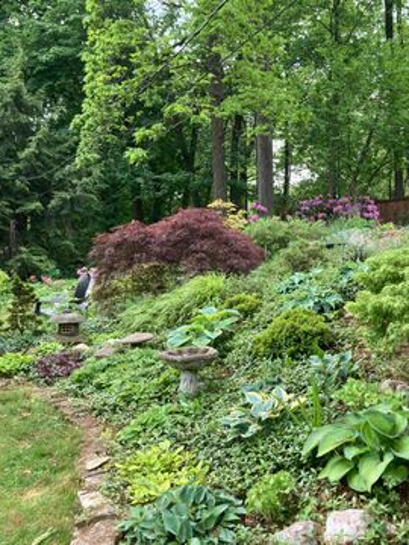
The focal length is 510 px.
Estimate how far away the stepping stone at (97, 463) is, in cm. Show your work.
Edges: (84, 469), (110, 457)
Real span ≈ 19.2 cm
Span in pixels = √((110 − 84)² + (469 − 457)²) = 29 px
Distance = focal length × real span ÷ span in pixels = 510 × 19.2 ÷ 29 = 337.7 cm
